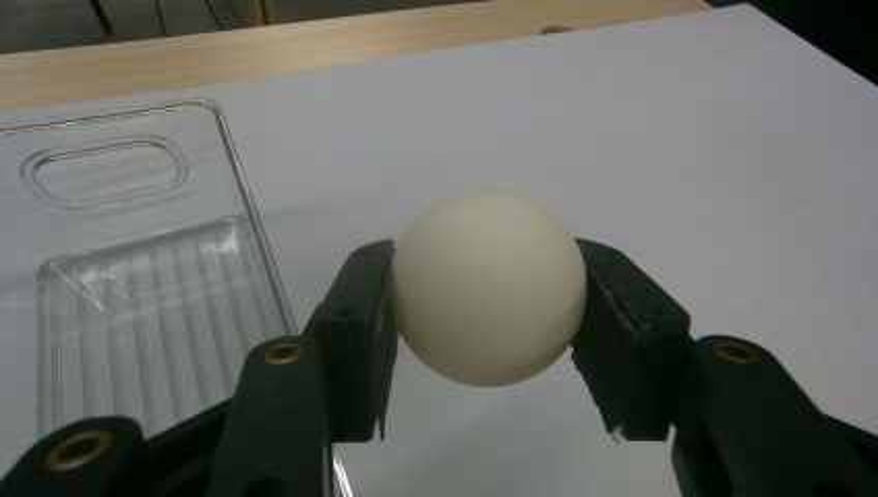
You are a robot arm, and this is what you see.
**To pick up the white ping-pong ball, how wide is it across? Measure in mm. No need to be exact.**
33 mm.

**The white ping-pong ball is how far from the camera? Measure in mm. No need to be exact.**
71 mm.

